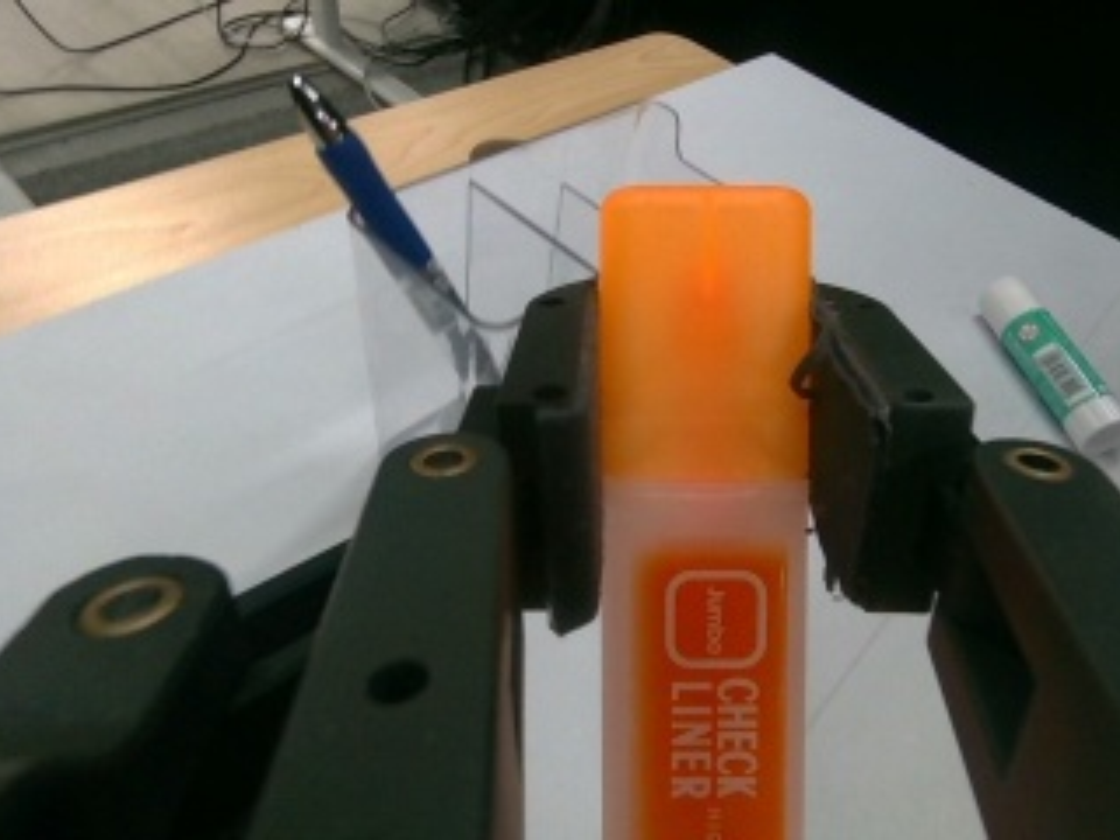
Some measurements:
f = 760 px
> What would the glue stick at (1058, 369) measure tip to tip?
99 mm.
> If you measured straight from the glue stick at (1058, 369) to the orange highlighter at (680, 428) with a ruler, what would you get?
321 mm.
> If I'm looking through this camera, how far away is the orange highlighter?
88 mm.
